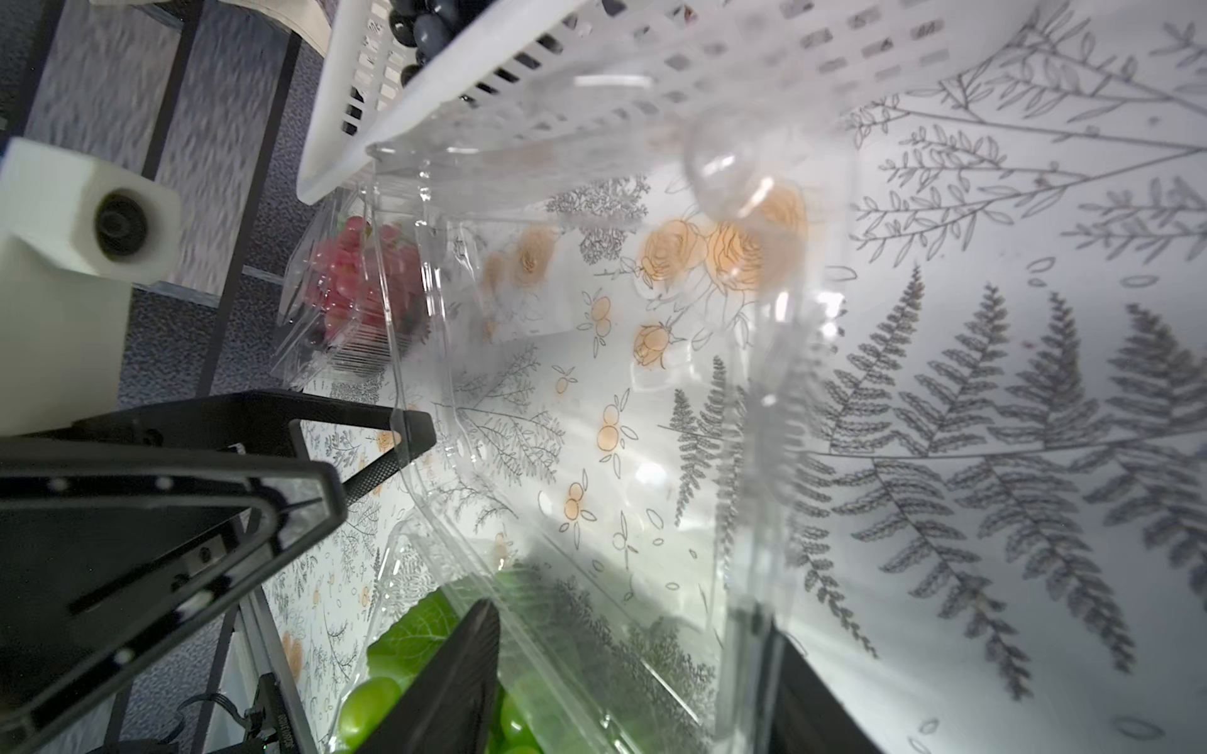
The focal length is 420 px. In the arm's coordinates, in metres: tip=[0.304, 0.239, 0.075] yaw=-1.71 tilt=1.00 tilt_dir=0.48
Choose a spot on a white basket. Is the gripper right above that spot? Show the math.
White basket: at (865, 48)
Where the gripper would land: (740, 588)
Gap right in the image: about 0.064 m
Gap up in the image: about 0.131 m
Image right, in the arm's axes = (cos(yaw), sin(yaw)) = (cos(-1.71), sin(-1.71)) = (-0.139, -0.990)
Image up, in the arm's axes = (-sin(yaw), cos(yaw)) = (0.990, -0.139)
Move = gap right * image right + gap up * image up = 0.064 * (-0.139, -0.990) + 0.131 * (0.990, -0.139) = (0.121, -0.082) m
Goal = tip + move = (0.304, 0.239) + (0.121, -0.082) = (0.425, 0.157) m
Distance to move = sqrt(0.121^2 + (-0.082)^2) = 0.146 m
Lined up (within 0.02 m)? 0.146 >= 0.02, so no
